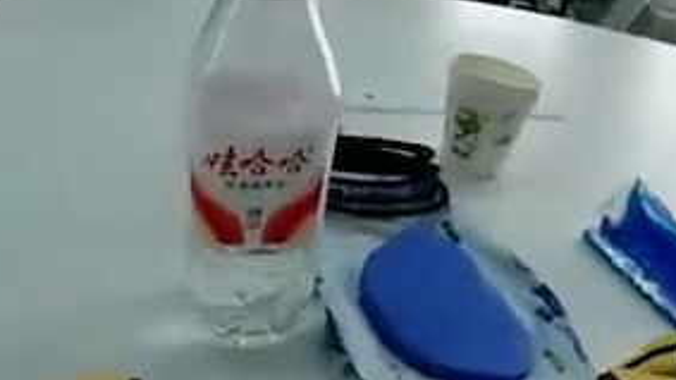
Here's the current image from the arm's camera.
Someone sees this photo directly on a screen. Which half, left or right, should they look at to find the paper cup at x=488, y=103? right
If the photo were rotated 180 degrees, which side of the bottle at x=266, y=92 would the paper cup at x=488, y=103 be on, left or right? left
